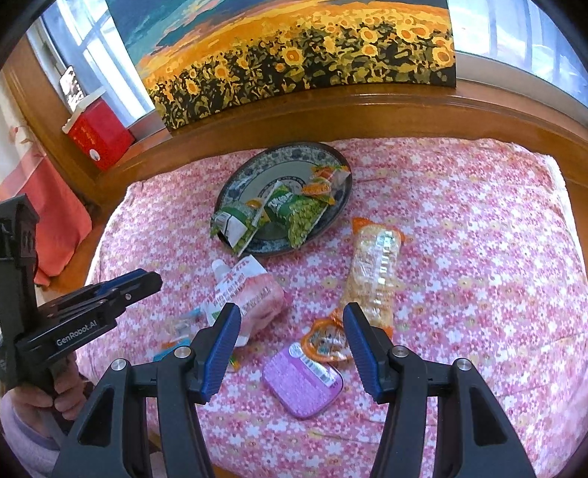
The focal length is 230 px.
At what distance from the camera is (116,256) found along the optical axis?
0.319 meters

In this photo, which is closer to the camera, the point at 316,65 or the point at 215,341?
the point at 215,341

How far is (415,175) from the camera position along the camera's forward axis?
23.2 cm

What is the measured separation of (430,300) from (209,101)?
401 millimetres

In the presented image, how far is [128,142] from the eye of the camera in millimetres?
477

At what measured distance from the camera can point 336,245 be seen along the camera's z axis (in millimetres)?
220

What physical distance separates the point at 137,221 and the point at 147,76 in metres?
0.282

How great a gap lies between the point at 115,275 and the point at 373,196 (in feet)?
1.322

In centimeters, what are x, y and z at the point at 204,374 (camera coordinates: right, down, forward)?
(-3.1, 4.7, 6.5)

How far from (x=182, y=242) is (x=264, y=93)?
24.5cm

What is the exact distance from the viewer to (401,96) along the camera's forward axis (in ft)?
0.711

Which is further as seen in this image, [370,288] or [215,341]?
[370,288]

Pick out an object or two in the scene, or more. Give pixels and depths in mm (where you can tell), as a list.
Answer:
- blue patterned plate (251, 173): 316 mm
- red box (98, 136)
- long cracker pack (374, 274): 170 mm
- pink spouted pouch (247, 292): 180 mm
- orange round snack (325, 341): 160 mm
- purple pack (301, 378): 147 mm

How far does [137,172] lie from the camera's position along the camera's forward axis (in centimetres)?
41.2

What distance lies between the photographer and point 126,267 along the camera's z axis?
0.983 ft

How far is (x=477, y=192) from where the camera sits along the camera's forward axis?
0.200 metres

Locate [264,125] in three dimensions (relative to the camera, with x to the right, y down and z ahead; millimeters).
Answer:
(-41, -159, 292)

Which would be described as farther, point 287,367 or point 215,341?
point 287,367
